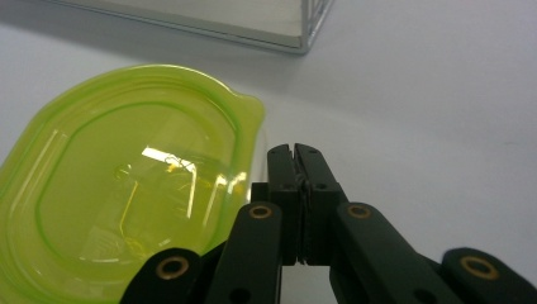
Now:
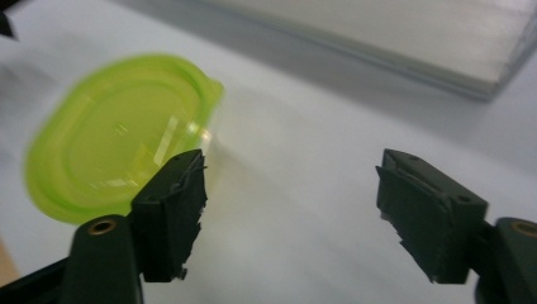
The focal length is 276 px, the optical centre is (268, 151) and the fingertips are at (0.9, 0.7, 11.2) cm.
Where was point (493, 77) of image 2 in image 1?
[298, 33]
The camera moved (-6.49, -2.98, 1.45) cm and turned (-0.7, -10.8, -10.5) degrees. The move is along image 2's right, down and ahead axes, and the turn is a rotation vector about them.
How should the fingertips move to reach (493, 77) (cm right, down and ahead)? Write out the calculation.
Match in image 1: (298, 33)
Lens distortion: small
With the camera's turn undone = (298, 33) rotated by (0.7, 10.8, 10.5) degrees = (375, 36)
Shift in x = 375 - 493 = -118 px
Pixels from centre = 375 - 268 = 107 px
Depth = (focal length × move right - pixels from centre × move ahead) / shift = (276 × (-6.49) - 107 × 1.45) / (-118) = (-1791.24 - 155.15) / (-118) = -1946.39 / (-118) = 16.5 cm
Right of the camera = (x - centre x) × depth / focal length = (493 - 268) × 16.5 / 276 = 13.5 cm
Down from the camera = (y - centre y) × depth / focal length = (77 - 151) × 16.5 / 276 = -4.4 cm
Offset = (right, down, depth) - fingertips = (13.5, -4.4, 16.5) - (0.9, 0.7, 11.2) = (12.6, -5.1, 5.3) cm
Is that point where the fingertips would close? no
